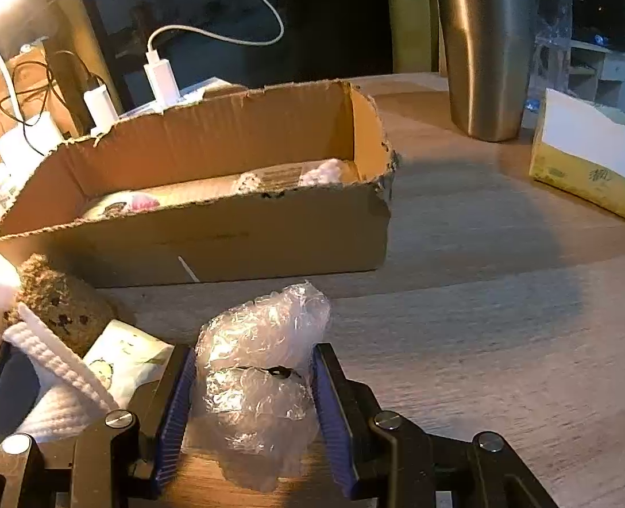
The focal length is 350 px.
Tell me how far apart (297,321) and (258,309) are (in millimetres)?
14

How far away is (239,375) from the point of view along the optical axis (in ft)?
0.344

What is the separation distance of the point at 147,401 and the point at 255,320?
4.5cm

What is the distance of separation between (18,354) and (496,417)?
0.842 ft

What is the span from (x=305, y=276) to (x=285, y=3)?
0.741 meters

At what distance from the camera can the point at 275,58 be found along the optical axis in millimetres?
727

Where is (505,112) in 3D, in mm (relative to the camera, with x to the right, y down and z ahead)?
(174, -121, 262)

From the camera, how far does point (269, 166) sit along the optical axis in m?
0.276

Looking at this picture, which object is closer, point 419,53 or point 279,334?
point 279,334

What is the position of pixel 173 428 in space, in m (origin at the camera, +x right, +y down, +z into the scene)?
(-0.035, 0.046, 0.079)

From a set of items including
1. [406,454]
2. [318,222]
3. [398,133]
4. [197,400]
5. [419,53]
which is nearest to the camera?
[406,454]

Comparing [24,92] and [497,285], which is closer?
[497,285]

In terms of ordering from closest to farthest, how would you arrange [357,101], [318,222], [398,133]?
[318,222]
[357,101]
[398,133]

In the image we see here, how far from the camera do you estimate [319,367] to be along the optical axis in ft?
0.363

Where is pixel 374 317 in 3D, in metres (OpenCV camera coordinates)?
(0.033, 0.033, 0.181)

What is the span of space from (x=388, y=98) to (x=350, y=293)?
0.896 feet

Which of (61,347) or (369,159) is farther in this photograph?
(369,159)

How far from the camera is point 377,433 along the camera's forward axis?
7.6 cm

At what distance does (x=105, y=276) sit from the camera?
0.643 feet

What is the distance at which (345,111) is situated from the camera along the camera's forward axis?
0.245 m

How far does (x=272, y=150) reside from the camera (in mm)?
266

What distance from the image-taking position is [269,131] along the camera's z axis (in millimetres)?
256

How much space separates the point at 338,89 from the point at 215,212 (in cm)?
14.2
